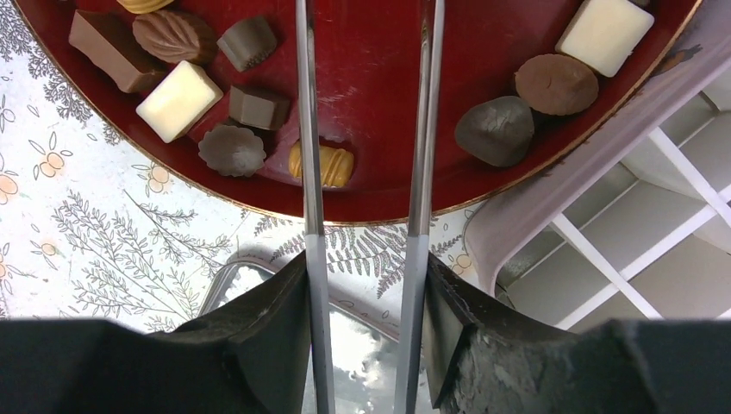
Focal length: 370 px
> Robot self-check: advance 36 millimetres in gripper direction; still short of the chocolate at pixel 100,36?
yes
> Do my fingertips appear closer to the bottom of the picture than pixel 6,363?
no
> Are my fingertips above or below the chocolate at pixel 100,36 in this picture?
below
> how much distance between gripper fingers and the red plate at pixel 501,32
120 millimetres
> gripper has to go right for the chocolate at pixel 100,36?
no
